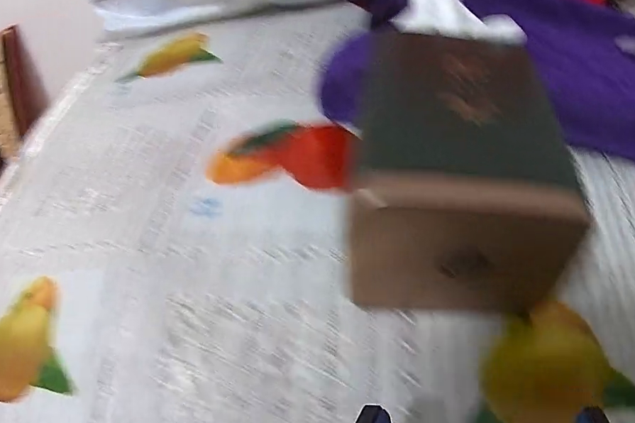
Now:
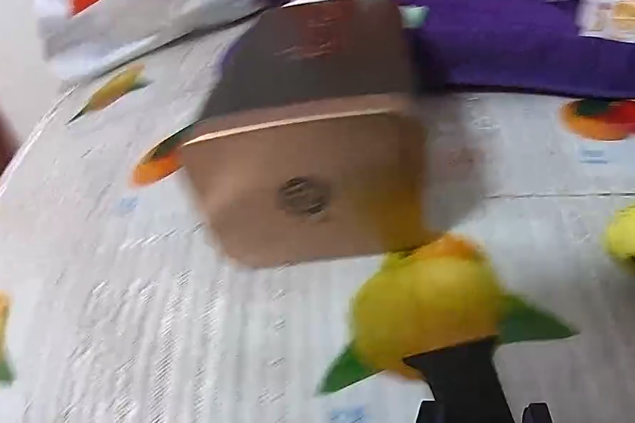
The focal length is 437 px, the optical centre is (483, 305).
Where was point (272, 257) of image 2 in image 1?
[400, 306]
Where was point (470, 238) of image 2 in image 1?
[575, 310]
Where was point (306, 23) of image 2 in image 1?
[452, 65]
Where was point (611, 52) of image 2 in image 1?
out of view
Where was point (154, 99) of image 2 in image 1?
[227, 81]
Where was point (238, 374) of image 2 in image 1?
hidden
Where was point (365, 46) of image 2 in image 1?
[525, 116]
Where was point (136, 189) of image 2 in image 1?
[216, 188]
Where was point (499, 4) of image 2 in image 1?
[577, 46]
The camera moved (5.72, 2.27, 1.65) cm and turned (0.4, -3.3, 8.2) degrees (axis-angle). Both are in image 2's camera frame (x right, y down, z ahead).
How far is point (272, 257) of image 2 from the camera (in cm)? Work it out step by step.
In image 1: (400, 306)
Lens distortion: too large to triangulate
Estimated depth ≈ 14.9 cm
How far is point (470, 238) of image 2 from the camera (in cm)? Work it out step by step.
In image 1: (575, 310)
Lens distortion: small
Without the rotation = (575, 310) rotated by (-0.4, 3.3, -8.2) degrees = (602, 298)
Parallax in x = 602 - 470 = 132 px
Pixels from centre = 602 - 483 = 119 px
Depth = (focal length * move right - pixels from centre * move ahead) / parallax = (437 * 5.72 - 119 * 1.65) / 132 = (2499.64 - 196.35) / 132 = 2303.29 / 132 = 17.4 cm
